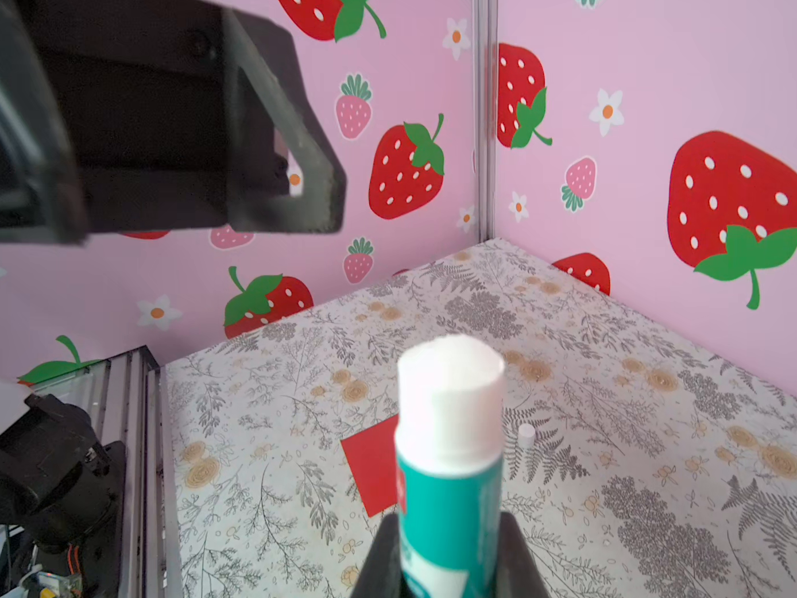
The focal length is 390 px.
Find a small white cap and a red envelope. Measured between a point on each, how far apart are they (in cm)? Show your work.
Small white cap: at (450, 439), depth ≈ 6.1 cm
Red envelope: at (370, 448), depth ≈ 48.7 cm
Difference across the image ≈ 16.6 cm
Depth difference = 48.7 - 6.1 = 42.6 cm
Total distance = √(difference across the image² + depth difference²) = √(16.6² + 42.6²) = 45.7 cm
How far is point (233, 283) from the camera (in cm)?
71.4
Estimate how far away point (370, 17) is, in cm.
64.6
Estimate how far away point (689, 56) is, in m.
0.496
